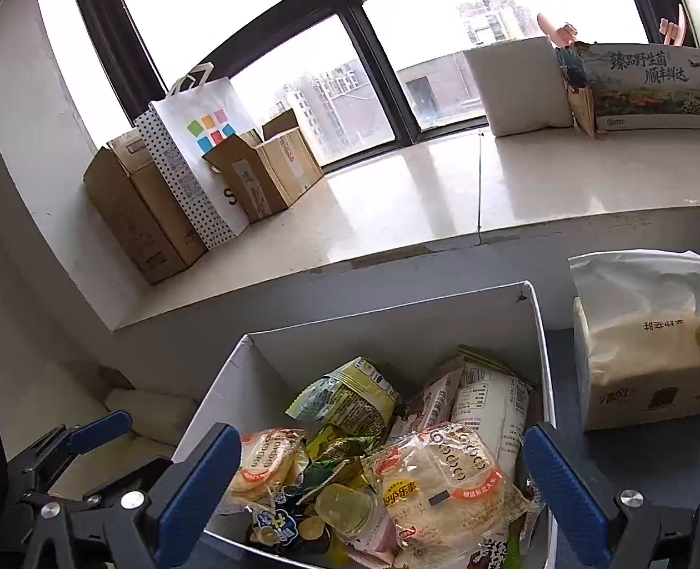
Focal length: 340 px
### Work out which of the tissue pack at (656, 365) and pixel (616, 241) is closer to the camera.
tissue pack at (656, 365)

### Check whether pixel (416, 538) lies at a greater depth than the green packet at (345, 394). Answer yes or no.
No

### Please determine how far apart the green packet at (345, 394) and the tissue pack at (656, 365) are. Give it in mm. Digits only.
244

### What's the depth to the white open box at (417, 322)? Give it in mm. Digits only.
277

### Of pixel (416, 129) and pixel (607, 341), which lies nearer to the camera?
pixel (607, 341)

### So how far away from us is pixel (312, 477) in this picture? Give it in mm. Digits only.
235

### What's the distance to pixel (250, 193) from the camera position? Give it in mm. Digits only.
755

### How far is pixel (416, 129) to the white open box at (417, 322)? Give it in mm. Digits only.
670

